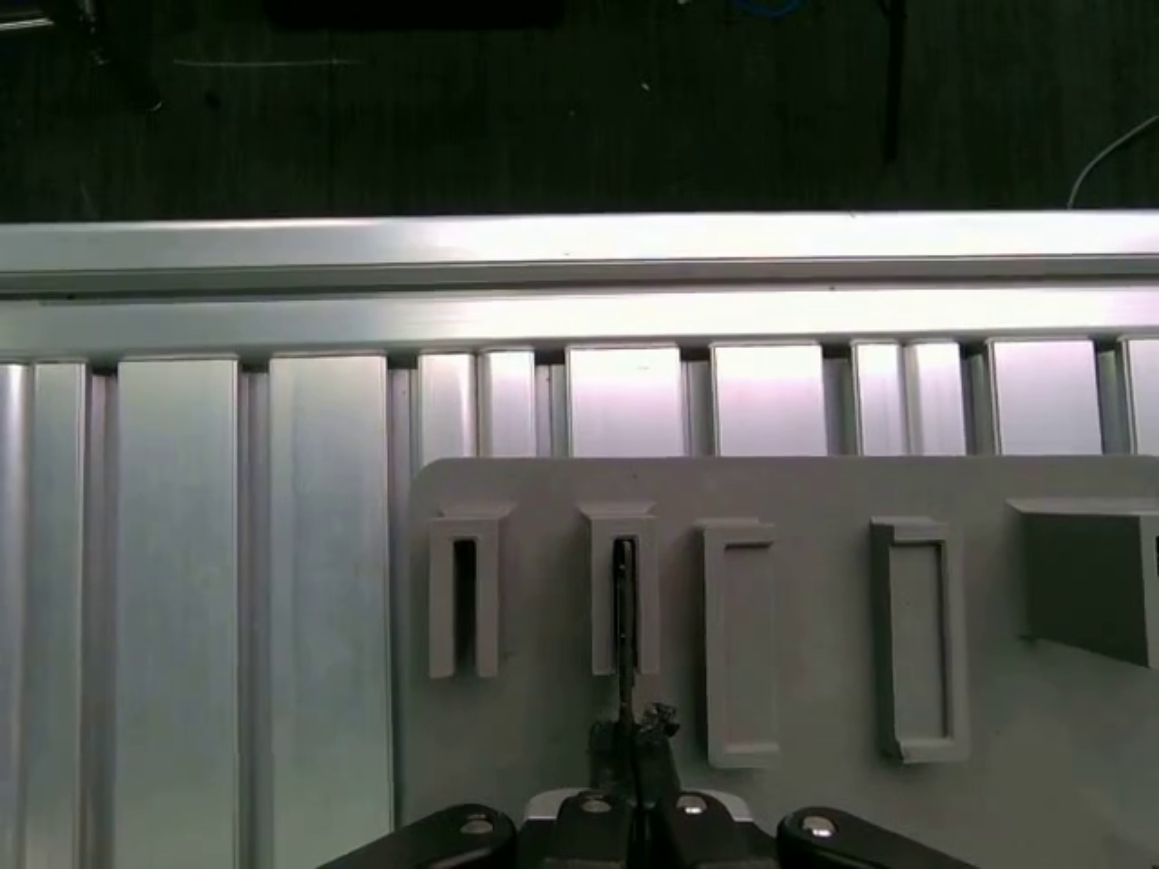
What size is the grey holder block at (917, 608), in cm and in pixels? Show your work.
Real size ~ 5.9 cm
Edge pixels: (914, 518), (924, 763)
Size in the image = sqrt((924 - 914)**2 + (763 - 518)**2) = 245 px
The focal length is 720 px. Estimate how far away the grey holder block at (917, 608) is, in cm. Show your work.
Distance from the camera = focal length * real size / size in the image = 720 * 5.9 / 245 = 17.3 cm
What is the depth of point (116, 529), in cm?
18.4
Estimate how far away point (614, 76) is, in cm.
103.0
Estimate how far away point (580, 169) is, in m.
1.02
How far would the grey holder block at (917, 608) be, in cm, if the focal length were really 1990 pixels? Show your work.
Distance from the camera = focal length * real size / size in the image = 1990 * 5.9 / 245 = 47.9 cm
